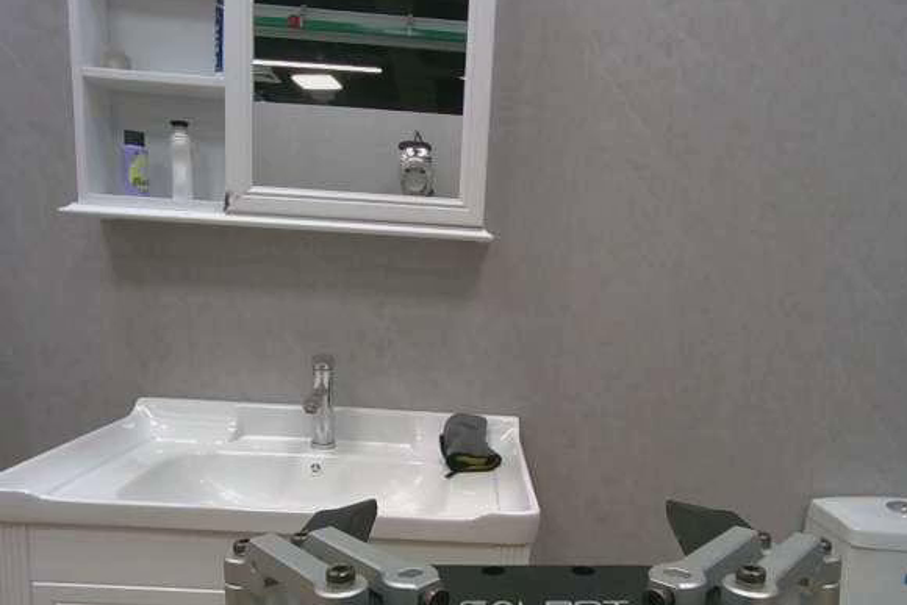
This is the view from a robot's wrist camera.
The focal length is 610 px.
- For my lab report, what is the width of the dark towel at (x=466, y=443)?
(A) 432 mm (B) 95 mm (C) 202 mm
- B
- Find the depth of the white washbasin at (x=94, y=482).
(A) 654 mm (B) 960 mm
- B
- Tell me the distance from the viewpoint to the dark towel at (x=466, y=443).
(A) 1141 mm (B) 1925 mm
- A
